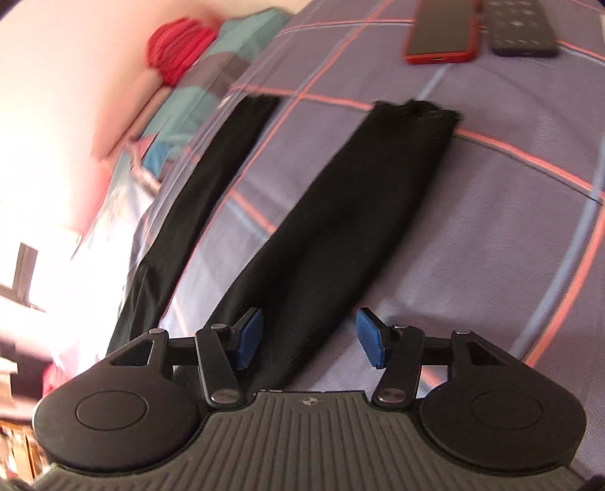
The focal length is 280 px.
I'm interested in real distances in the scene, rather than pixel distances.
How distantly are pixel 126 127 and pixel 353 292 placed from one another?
1.344 m

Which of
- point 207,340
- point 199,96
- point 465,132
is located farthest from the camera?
point 199,96

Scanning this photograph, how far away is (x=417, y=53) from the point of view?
8.38 inches

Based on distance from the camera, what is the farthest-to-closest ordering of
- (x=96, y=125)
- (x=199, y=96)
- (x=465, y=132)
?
(x=96, y=125) > (x=199, y=96) > (x=465, y=132)

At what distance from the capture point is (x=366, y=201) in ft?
0.540

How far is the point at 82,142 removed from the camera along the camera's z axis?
3.559ft

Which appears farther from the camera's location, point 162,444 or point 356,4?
point 356,4

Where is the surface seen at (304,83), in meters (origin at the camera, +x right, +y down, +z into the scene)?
(-0.007, -0.206, 0.316)

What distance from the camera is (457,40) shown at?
0.621 feet

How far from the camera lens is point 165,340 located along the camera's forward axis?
0.079 meters

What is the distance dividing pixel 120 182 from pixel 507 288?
3.770ft

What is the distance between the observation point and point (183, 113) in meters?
0.805

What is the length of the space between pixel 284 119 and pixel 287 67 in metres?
0.127

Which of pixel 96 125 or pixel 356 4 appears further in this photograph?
pixel 96 125

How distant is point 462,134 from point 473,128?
0.035 feet

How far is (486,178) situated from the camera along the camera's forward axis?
14.7 centimetres

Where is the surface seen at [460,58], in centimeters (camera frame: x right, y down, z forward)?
(13.6, -16.9, 18.6)

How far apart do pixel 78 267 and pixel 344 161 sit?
1.286 m

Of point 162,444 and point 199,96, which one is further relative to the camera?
point 199,96

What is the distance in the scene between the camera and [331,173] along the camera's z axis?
0.207 m

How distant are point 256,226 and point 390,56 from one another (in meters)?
0.232

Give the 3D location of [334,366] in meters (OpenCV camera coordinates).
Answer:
(0.015, 0.076, 0.166)

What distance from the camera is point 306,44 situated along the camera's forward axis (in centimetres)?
36.0
